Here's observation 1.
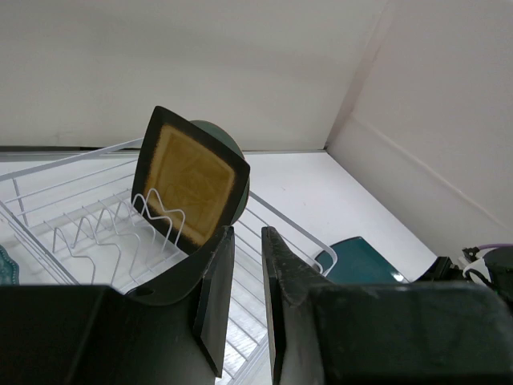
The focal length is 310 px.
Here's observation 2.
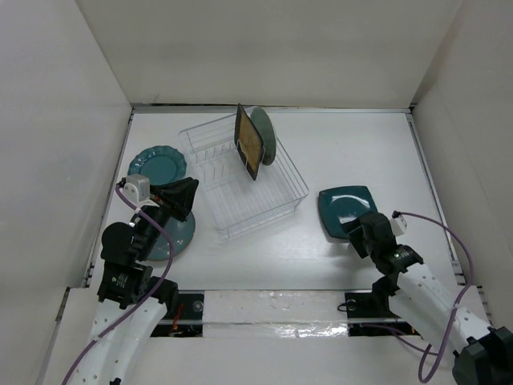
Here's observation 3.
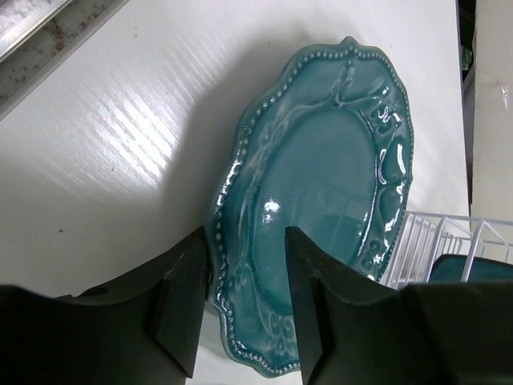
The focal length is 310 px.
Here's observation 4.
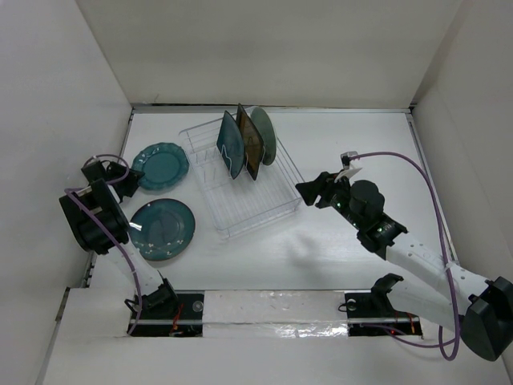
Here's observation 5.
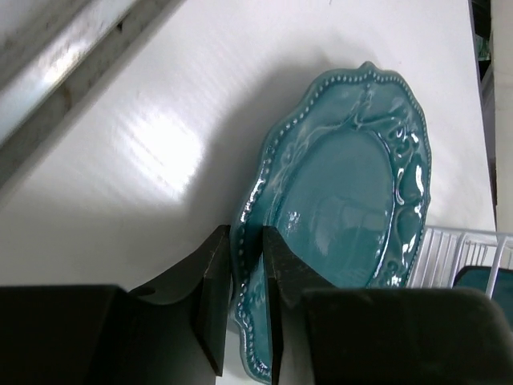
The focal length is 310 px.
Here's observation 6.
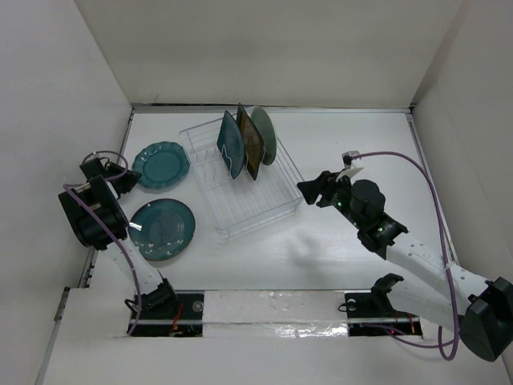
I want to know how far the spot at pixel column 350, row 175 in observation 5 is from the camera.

0.185m

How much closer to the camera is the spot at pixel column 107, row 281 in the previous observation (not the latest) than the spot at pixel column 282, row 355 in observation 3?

0.058m

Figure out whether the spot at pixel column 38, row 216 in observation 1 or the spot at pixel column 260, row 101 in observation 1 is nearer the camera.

the spot at pixel column 38, row 216 in observation 1

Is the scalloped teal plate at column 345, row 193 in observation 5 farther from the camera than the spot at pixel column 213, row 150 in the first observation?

no

